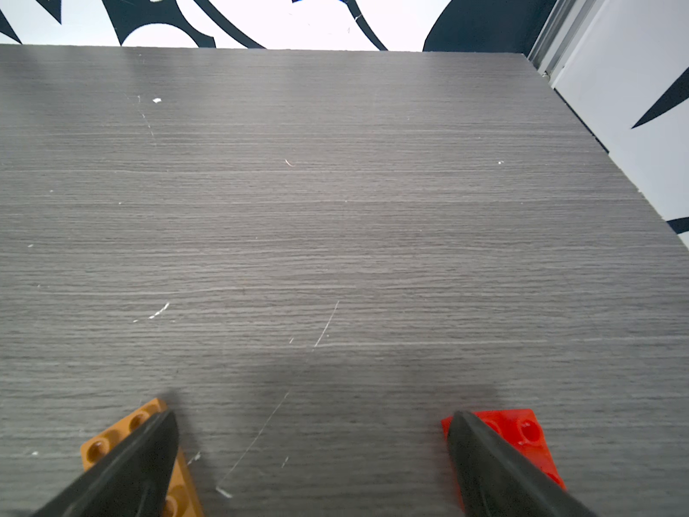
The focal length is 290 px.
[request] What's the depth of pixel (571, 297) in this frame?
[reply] It's about 7.0 in away.
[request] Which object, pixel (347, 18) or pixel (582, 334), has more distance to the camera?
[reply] That would be pixel (347, 18).
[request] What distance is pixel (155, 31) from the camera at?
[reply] About 13.4 in from the camera.
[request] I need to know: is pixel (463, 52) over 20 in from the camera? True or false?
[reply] False.
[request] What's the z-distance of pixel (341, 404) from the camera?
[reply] Close to 5.3 in.
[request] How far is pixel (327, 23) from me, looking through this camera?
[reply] Its depth is about 14.0 in.
